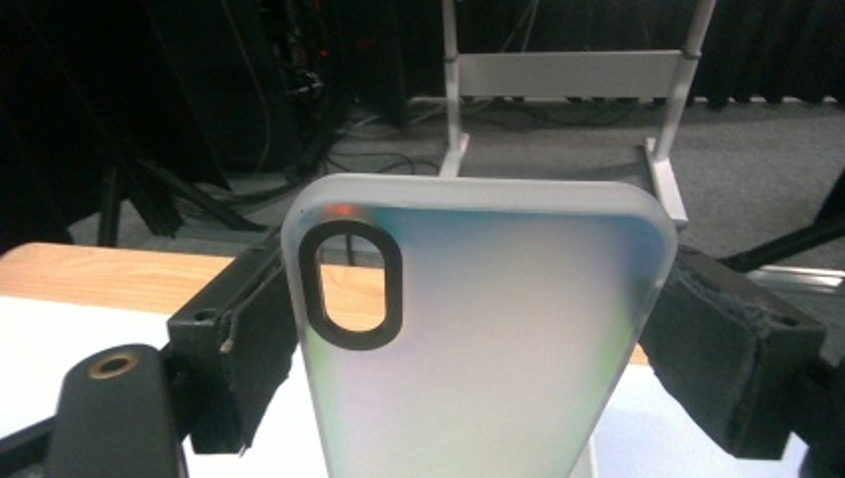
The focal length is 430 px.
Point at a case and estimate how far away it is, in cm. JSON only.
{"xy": [461, 393], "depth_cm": 9.0}
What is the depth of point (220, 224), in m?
1.560
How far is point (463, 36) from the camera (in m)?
1.629
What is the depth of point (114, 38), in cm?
115.7
